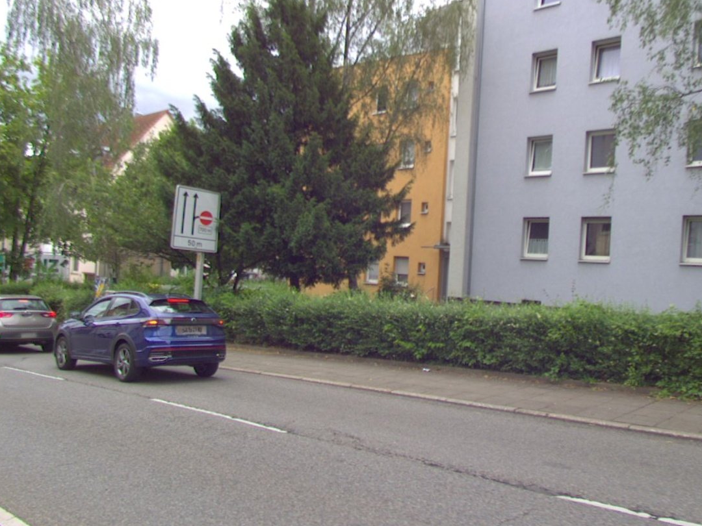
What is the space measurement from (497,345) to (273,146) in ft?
28.9

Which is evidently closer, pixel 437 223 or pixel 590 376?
pixel 590 376

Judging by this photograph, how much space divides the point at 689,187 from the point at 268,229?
12209 millimetres

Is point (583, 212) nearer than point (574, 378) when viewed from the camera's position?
No

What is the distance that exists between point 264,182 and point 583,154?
10.0 m

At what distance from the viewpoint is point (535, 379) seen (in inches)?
431

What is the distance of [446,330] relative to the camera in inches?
479

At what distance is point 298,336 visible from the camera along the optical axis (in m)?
15.1

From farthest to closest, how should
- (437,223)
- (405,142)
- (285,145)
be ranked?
(437,223) → (405,142) → (285,145)

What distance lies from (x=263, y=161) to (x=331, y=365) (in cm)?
639

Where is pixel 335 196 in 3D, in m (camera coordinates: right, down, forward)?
(-0.40, -1.74, 17.60)

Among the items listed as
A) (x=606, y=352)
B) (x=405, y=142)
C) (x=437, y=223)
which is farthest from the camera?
(x=437, y=223)

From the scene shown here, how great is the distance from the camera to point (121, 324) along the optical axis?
1142 centimetres

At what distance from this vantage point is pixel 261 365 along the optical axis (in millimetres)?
14565

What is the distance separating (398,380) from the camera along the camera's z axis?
38.9ft

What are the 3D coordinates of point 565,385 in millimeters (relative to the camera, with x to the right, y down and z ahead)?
(3547, 1964, 10472)

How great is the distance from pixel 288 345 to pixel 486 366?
570cm

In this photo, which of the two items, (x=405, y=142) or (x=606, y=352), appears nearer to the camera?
(x=606, y=352)

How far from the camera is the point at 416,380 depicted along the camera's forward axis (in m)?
11.7

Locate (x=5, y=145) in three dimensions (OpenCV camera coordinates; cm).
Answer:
(-1658, -548, 3237)

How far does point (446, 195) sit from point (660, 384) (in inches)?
794

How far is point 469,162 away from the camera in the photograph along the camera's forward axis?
23.2 meters

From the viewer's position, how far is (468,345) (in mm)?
11830
